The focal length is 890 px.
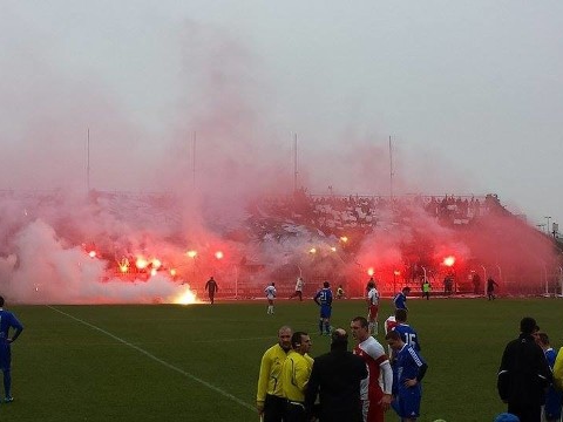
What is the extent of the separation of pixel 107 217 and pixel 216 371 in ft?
170

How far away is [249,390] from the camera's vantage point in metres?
17.1

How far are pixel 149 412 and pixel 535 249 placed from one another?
2428 inches

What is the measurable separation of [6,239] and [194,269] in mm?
14433

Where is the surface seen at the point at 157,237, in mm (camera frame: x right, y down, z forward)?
(-9817, 2095, 70641)

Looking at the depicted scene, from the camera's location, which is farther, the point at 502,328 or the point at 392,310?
the point at 392,310

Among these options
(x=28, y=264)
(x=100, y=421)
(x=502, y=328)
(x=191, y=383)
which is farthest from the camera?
(x=28, y=264)

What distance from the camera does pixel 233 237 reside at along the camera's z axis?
78979mm

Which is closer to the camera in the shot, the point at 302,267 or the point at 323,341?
the point at 323,341

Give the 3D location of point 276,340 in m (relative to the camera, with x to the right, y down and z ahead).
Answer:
(-0.16, 4.00, 27.57)

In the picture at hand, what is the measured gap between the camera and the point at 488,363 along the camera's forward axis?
21.5 metres

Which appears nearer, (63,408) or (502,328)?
(63,408)

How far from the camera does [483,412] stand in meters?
14.9

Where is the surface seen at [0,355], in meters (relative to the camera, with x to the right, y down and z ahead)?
(-5.18, 2.67, 16.34)

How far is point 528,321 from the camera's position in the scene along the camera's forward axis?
36.5 ft

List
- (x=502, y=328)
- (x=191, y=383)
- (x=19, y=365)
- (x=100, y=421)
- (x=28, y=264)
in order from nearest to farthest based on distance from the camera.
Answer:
(x=100, y=421) < (x=191, y=383) < (x=19, y=365) < (x=502, y=328) < (x=28, y=264)

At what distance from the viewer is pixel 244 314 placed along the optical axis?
41656 mm

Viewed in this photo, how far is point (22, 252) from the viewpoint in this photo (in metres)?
64.0

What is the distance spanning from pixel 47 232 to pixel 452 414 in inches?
2128

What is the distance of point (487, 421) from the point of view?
46.0 feet

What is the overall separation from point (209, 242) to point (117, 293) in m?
15.4

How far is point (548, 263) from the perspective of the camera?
236 feet

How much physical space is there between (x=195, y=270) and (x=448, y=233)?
2128cm
